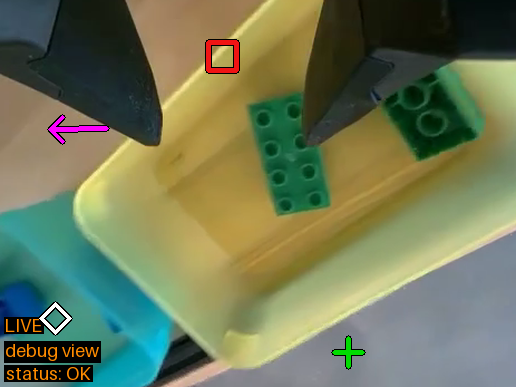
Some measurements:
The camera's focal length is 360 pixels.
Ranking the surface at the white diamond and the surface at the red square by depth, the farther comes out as the surface at the white diamond.
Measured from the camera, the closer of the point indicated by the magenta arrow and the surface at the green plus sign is the point indicated by the magenta arrow.
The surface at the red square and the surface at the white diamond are 26 centimetres apart.
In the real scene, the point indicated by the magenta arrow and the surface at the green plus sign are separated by 121 centimetres, point to point.
